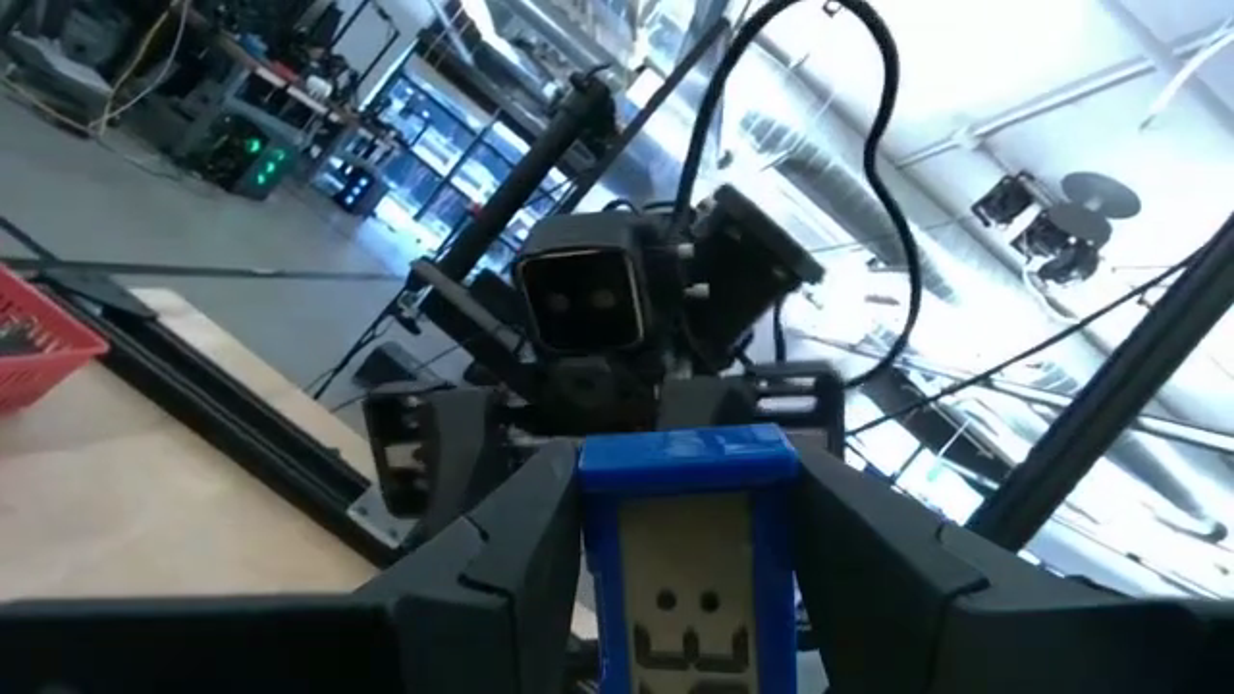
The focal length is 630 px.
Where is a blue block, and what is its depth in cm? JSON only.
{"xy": [683, 488], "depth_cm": 9.3}
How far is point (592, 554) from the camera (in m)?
0.096
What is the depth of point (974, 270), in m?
3.993
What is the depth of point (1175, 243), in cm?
294.7
